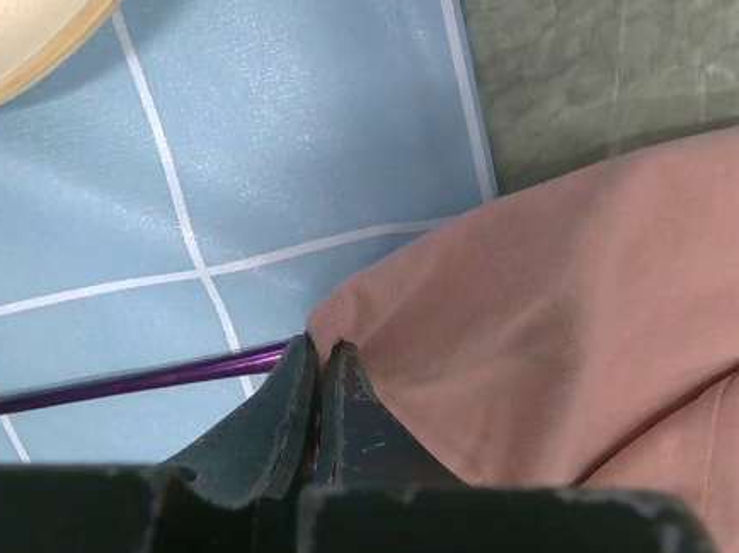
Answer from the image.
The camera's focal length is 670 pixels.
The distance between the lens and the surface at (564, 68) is 6.6 inches.
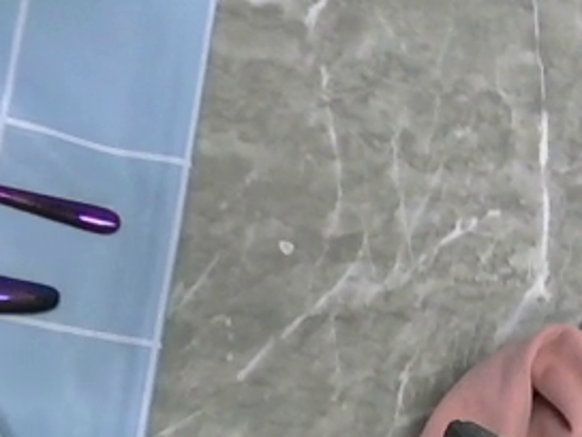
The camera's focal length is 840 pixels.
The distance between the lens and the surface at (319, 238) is 16.1 inches.
